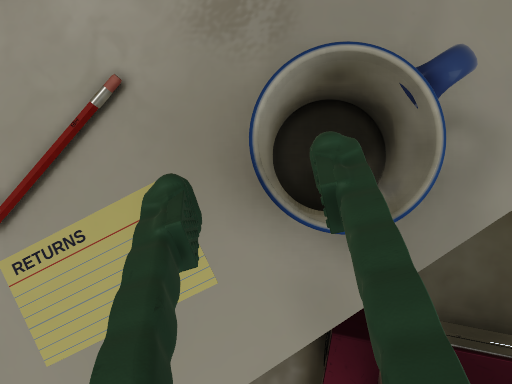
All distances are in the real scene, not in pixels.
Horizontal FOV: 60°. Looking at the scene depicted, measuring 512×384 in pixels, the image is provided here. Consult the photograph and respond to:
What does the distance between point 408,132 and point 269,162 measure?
0.07 m

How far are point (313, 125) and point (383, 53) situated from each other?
9.3 centimetres

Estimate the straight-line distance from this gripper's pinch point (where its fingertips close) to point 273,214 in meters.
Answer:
0.11

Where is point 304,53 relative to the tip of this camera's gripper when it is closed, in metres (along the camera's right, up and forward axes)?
(0.021, 0.054, 0.009)

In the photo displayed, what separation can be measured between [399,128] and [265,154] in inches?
2.83

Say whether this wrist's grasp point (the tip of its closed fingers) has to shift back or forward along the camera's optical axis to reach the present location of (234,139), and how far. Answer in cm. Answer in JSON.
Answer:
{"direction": "forward", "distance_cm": 10.8}

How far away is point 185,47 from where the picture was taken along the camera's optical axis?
0.28m

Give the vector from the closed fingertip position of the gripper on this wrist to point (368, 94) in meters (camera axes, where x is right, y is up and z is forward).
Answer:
(0.060, 0.049, 0.061)

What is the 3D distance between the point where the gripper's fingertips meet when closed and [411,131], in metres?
0.09

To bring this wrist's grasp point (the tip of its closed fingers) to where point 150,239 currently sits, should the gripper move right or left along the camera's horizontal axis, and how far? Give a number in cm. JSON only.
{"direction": "left", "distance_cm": 3.2}

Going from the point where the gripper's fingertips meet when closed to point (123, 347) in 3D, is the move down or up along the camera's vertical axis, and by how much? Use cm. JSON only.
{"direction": "down", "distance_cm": 3.5}

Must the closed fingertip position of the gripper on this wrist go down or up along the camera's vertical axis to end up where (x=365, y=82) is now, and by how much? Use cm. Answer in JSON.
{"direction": "up", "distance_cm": 5.1}

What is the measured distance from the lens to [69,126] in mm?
283

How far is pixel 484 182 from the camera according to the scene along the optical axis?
0.27 m

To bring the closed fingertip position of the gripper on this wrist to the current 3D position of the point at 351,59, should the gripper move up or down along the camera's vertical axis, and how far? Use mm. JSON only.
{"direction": "up", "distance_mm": 55}

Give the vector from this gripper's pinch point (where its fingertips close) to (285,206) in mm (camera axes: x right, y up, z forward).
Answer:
(13, -9, 9)

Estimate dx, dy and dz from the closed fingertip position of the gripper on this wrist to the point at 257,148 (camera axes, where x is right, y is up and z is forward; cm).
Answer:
(0.1, 1.5, 1.1)

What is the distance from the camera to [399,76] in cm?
18.8

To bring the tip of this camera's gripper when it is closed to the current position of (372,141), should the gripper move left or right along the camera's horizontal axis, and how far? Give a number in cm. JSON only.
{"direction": "right", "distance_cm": 7.1}

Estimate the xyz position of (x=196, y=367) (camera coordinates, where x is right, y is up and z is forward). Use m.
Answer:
(-0.038, -0.112, 0.283)
